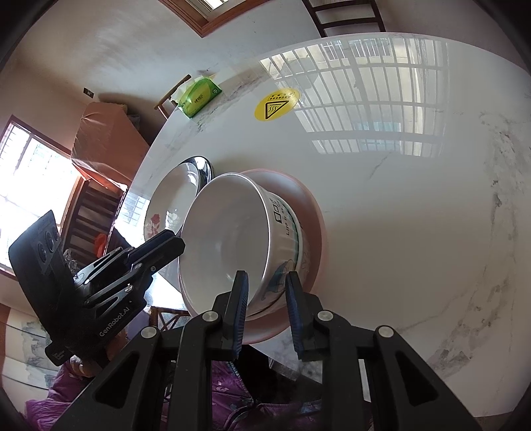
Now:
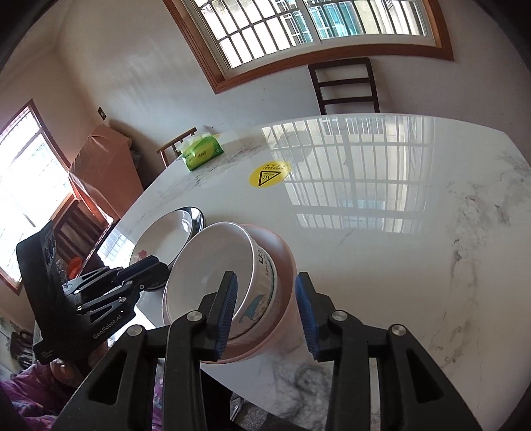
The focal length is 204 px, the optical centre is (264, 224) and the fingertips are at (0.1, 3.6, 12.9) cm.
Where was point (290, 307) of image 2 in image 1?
[324, 259]
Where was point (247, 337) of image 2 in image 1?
[276, 307]
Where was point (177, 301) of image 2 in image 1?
[195, 273]
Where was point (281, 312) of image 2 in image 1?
[313, 270]
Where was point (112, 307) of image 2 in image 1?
[117, 299]
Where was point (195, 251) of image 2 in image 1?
[203, 213]
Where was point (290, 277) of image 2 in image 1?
[316, 224]
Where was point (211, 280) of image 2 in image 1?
[224, 245]
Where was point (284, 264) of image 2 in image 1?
[307, 210]
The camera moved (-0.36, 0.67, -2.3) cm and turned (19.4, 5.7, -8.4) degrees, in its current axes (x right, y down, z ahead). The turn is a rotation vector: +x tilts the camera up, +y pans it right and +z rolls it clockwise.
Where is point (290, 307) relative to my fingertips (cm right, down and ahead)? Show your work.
Match in image 1: (324, 259)
Lens distortion: too large to triangulate
Depth by eye ≈ 15.4 cm
Right of the camera ≈ 2.1 cm
Down from the camera ≈ 6.7 cm
From the fingertips = (right, down, depth) - fingertips = (2.1, 6.7, 15.4) - (0.1, 3.6, 12.9) = (2.0, 3.1, 2.5) cm
Between the fingers? no
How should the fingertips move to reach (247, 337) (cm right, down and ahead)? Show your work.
Match in image 1: (276, 307)
Lens distortion: too large to triangulate
Depth by eye ≈ 14.4 cm
Right of the camera ≈ -1.3 cm
Down from the camera ≈ 8.9 cm
From the fingertips = (right, down, depth) - fingertips = (-1.3, 8.9, 14.4) - (0.1, 3.6, 12.9) = (-1.4, 5.3, 1.5) cm
Between the fingers? no
